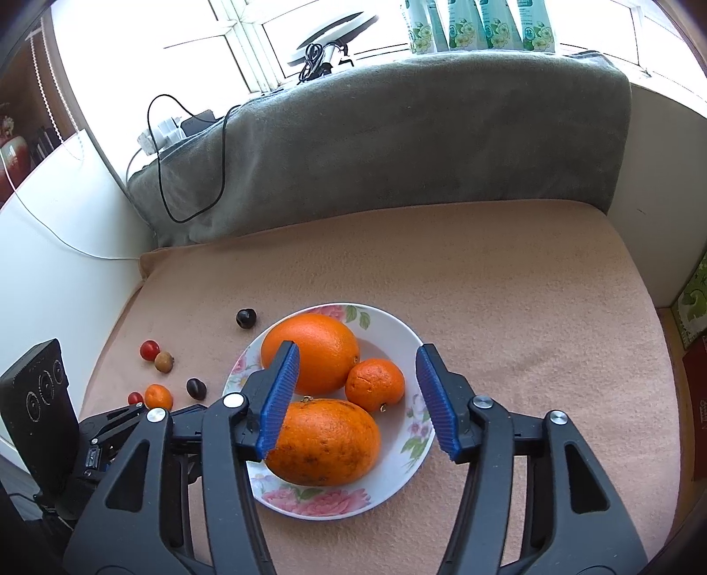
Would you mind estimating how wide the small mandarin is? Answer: 4.1 centimetres
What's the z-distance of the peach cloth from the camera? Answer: 23.4 centimetres
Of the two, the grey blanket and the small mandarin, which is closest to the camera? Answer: the small mandarin
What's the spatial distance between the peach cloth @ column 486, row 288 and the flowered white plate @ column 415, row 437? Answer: 15.1 centimetres
